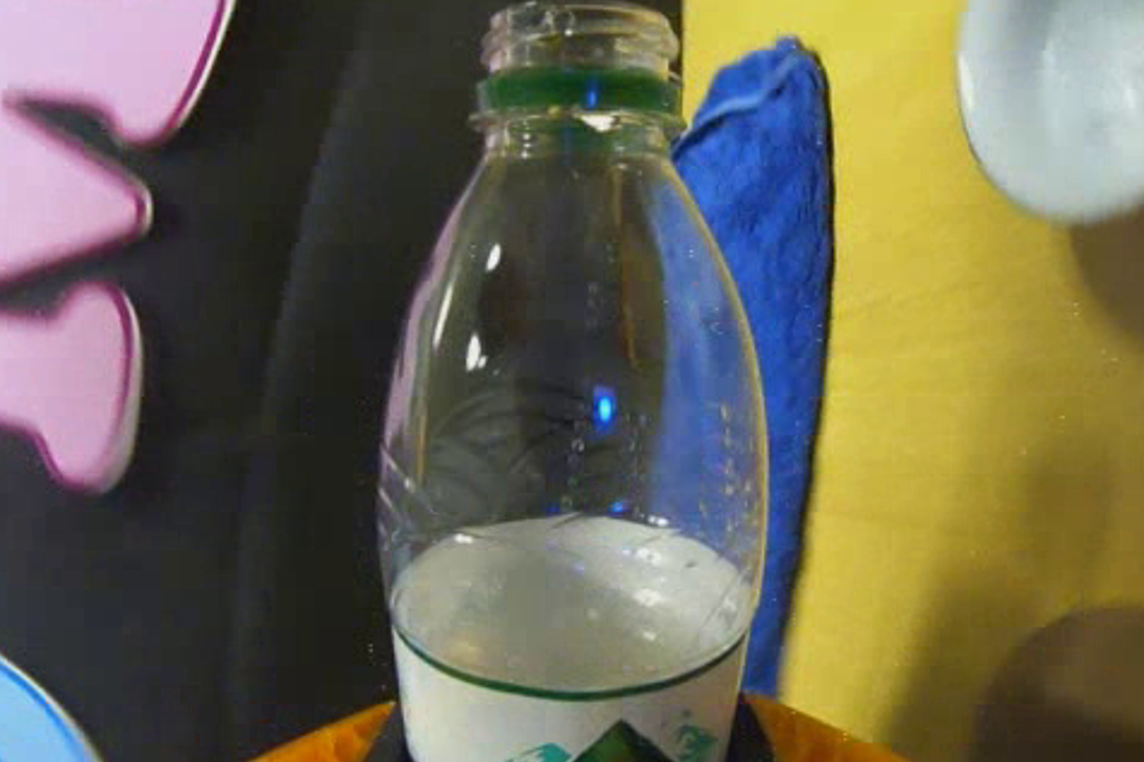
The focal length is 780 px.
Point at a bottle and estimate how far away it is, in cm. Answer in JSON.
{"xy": [573, 498], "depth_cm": 9.7}
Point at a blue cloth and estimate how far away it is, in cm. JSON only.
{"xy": [753, 155], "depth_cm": 38.0}
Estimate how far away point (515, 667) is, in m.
0.096
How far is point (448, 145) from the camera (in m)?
0.468
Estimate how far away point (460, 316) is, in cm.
10.0
